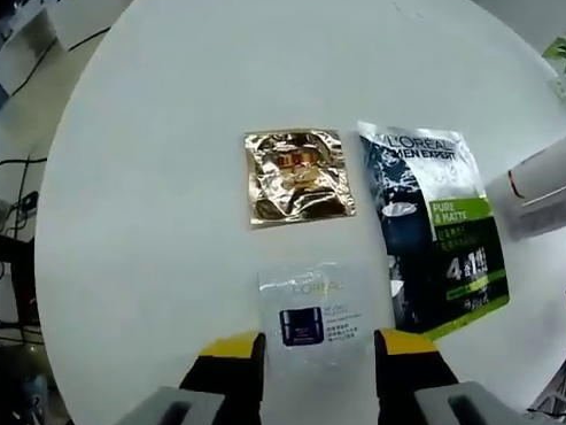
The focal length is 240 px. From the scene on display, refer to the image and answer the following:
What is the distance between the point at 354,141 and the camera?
16.0cm

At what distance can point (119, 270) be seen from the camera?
0.125 meters

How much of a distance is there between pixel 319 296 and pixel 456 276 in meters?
0.097

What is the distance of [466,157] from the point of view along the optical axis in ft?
0.538

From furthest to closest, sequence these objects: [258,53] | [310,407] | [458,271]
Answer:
[258,53] > [458,271] > [310,407]

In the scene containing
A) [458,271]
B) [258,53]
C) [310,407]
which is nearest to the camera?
[310,407]

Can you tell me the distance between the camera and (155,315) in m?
0.119

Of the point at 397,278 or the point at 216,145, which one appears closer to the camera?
the point at 397,278

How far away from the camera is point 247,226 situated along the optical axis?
0.138m

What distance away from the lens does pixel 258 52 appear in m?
0.183

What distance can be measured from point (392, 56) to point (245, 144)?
0.616 ft

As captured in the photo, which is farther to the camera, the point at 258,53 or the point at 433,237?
the point at 258,53

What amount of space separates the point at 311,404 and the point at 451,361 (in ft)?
0.343

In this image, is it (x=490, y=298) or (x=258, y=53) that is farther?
(x=258, y=53)

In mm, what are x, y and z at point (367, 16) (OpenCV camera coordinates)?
(99, -260, 226)

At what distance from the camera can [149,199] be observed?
0.139 metres

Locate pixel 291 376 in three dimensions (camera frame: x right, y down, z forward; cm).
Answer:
(0.2, 9.2, 11.4)

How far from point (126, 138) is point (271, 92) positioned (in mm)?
116

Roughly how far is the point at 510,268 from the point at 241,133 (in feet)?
0.820

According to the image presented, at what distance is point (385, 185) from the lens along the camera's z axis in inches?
5.72

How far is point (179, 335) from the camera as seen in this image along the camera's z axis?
4.61 inches

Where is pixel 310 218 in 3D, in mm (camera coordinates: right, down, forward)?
(16, 4, 140)

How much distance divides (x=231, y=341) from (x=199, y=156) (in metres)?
0.111
